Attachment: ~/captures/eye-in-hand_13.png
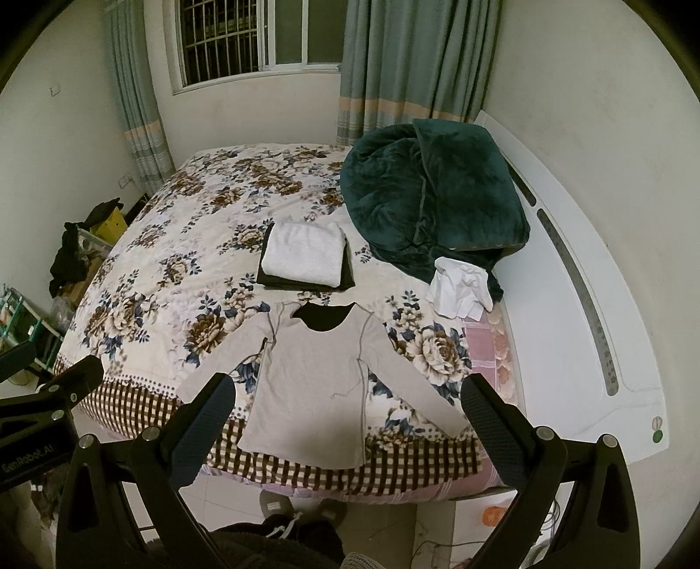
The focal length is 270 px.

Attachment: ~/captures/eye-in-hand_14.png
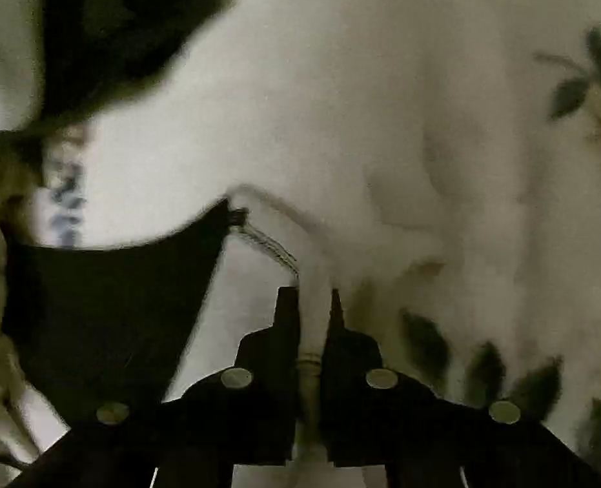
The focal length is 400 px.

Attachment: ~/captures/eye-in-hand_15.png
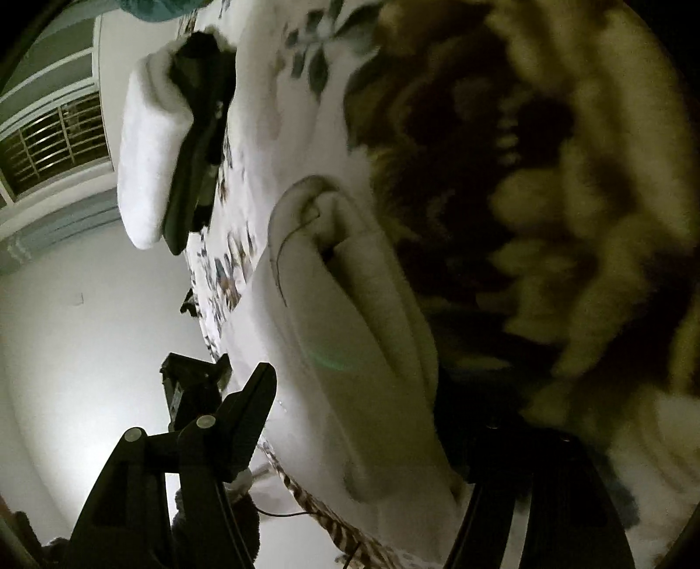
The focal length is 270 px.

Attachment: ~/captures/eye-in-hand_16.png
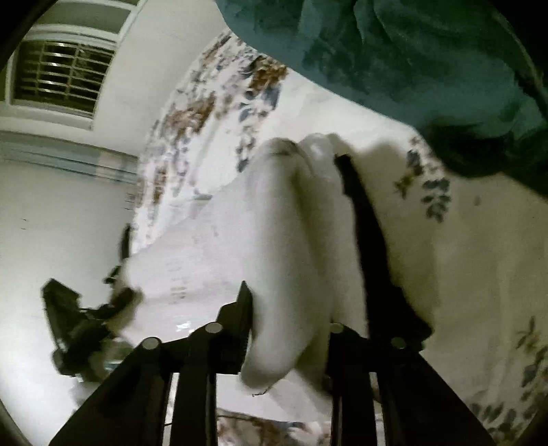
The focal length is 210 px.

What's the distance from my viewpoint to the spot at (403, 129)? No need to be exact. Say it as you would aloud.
Thirteen centimetres
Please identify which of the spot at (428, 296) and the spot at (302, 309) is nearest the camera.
The spot at (302, 309)
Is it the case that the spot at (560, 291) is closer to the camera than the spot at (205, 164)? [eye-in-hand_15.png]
Yes
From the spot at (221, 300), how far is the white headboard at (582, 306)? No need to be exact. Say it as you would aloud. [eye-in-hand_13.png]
One hundred eight centimetres
